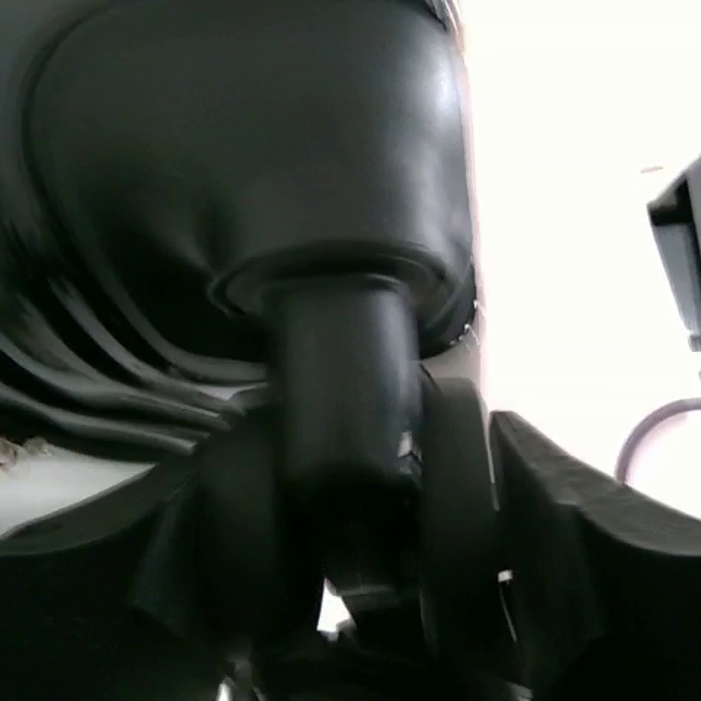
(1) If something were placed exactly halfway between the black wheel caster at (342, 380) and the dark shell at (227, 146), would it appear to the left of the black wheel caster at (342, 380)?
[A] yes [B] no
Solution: A
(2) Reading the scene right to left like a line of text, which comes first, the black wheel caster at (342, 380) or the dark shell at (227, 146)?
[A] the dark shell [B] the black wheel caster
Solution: B
